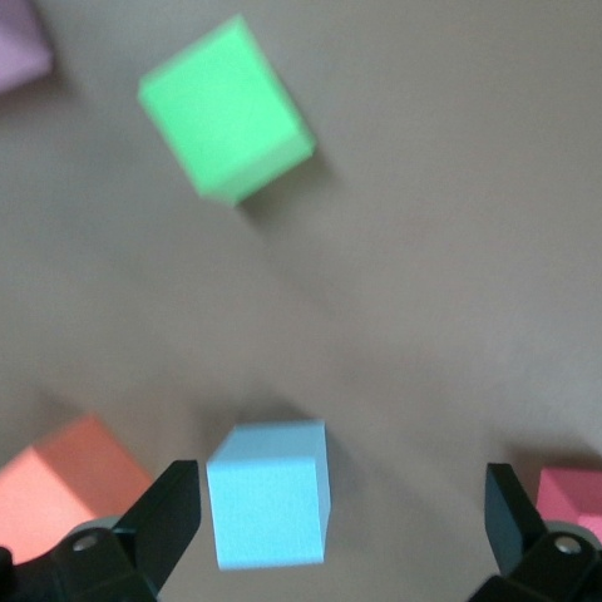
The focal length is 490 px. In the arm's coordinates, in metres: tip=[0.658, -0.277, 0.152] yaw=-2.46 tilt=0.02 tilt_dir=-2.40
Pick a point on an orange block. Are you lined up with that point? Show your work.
Orange block: pixel (77, 475)
Where the gripper would land: (353, 379)
Gap right in the picture ≈ -0.161 m
Gap up in the picture ≈ -0.043 m
Picture right, in the arm's axes = (cos(yaw), sin(yaw)) = (cos(-2.46), sin(-2.46)) = (-0.777, -0.630)
Picture up, in the arm's axes = (-sin(yaw), cos(yaw)) = (0.630, -0.777)
Move = gap right · picture right + gap up · picture up = -0.161 · (-0.777, -0.630) + (-0.043) · (0.630, -0.777) = (0.098, 0.135) m
Target = tip + move = (0.658, -0.277) + (0.098, 0.135) = (0.756, -0.142) m
Length of the move = √(0.098² + 0.135²) = 0.167 m
Lined up (within 0.02 m)? 0.167 ≥ 0.02, so no
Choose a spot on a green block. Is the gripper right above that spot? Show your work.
Green block: pixel (216, 100)
Where the gripper would land: (353, 379)
Gap right in the picture ≈ -0.064 m
Gap up in the picture ≈ 0.160 m
Picture right, in the arm's axes = (cos(yaw), sin(yaw)) = (cos(-2.46), sin(-2.46)) = (-0.777, -0.630)
Picture up, in the arm's axes = (-sin(yaw), cos(yaw)) = (0.630, -0.777)
Move = gap right · picture right + gap up · picture up = -0.064 · (-0.777, -0.630) + 0.160 · (0.630, -0.777) = (0.151, -0.084) m
Target = tip + move = (0.658, -0.277) + (0.151, -0.084) = (0.809, -0.361) m
Length of the move = √(0.151² + (-0.084)²) = 0.173 m
Lined up (within 0.02 m)? 0.173 ≥ 0.02, so no
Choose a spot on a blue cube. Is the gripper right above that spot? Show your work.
Blue cube: pixel (266, 473)
Where the gripper would land: (353, 379)
Gap right in the picture ≈ -0.047 m
Gap up in the picture ≈ -0.038 m
Picture right, in the arm's axes = (cos(yaw), sin(yaw)) = (cos(-2.46), sin(-2.46)) = (-0.777, -0.630)
Picture up, in the arm's axes = (-sin(yaw), cos(yaw)) = (0.630, -0.777)
Move = gap right · picture right + gap up · picture up = -0.047 · (-0.777, -0.630) + (-0.038) · (0.630, -0.777) = (0.013, 0.059) m
Target = tip + move = (0.658, -0.277) + (0.013, 0.059) = (0.671, -0.218) m
Length of the move = √(0.013² + 0.059²) = 0.060 m
Lined up (within 0.02 m)? 0.060 ≥ 0.02, so no
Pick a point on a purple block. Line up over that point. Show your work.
Purple block: pixel (8, 47)
Where the gripper would land: (353, 379)
Gap right in the picture ≈ -0.186 m
Gap up in the picture ≈ 0.200 m
Picture right, in the arm's axes = (cos(yaw), sin(yaw)) = (cos(-2.46), sin(-2.46)) = (-0.777, -0.630)
Picture up, in the arm's axes = (-sin(yaw), cos(yaw)) = (0.630, -0.777)
Move = gap right · picture right + gap up · picture up = -0.186 · (-0.777, -0.630) + 0.200 · (0.630, -0.777) = (0.271, -0.038) m
Target = tip + move = (0.658, -0.277) + (0.271, -0.038) = (0.929, -0.315) m
Length of the move = √(0.271² + (-0.038)²) = 0.274 m
Lined up before moving (within 0.02 m)? 0.274 ≥ 0.02, so no
